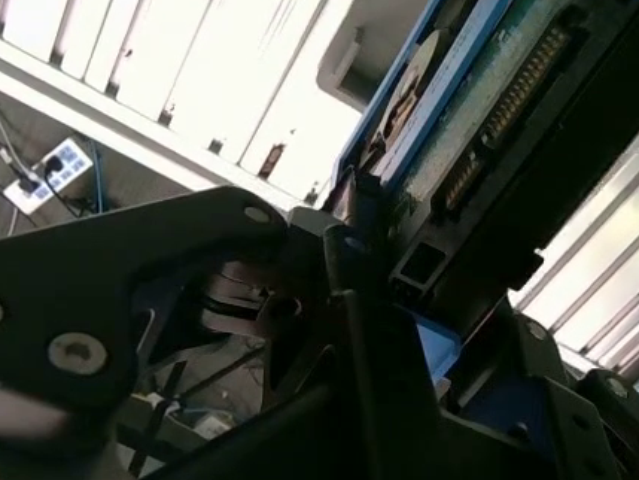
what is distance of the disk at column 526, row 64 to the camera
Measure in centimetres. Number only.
10.0

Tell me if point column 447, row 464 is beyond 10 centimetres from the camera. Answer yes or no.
no

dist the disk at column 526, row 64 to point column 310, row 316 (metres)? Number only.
0.060

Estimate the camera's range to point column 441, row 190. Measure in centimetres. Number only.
11.3

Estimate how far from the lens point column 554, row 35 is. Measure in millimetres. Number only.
96

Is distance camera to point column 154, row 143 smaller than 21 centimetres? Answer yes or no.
no

